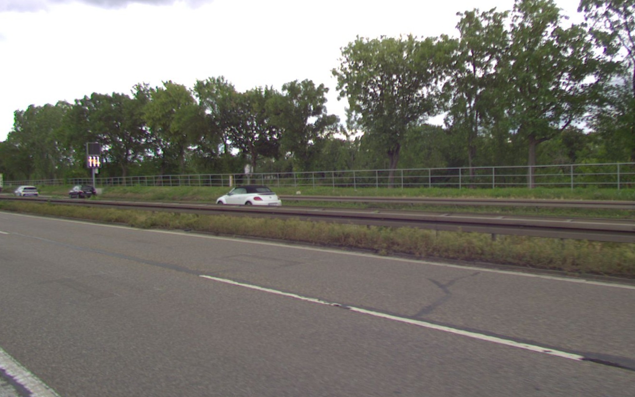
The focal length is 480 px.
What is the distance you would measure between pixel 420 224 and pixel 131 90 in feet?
203

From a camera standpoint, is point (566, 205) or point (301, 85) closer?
point (566, 205)

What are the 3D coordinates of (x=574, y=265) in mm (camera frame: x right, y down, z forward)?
(4201, 1062, 7572)

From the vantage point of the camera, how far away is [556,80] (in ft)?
91.2

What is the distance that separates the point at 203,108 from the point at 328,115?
567 inches

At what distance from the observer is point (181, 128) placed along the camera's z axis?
166 ft

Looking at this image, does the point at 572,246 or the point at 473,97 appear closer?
the point at 572,246

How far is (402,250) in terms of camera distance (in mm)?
9759

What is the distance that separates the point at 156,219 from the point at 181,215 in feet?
4.70

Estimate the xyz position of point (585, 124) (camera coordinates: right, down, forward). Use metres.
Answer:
(18.06, -4.83, 30.76)

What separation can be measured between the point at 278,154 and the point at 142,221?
35.2 meters

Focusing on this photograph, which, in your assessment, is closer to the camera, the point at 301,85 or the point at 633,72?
the point at 633,72

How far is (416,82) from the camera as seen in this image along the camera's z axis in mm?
32845

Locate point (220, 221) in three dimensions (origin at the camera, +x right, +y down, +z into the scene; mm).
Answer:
(-2891, 650, 14627)

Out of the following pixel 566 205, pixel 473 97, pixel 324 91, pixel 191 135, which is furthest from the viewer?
pixel 191 135

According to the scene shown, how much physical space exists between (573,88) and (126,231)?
2503 cm

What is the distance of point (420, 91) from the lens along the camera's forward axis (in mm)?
36992

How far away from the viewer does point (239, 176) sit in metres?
50.6

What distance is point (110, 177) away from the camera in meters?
78.0

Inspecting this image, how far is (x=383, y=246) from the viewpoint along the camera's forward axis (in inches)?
397

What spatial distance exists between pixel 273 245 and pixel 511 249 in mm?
5857

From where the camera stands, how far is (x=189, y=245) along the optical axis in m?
12.3

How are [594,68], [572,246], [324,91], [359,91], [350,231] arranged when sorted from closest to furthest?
[572,246] → [350,231] → [594,68] → [359,91] → [324,91]
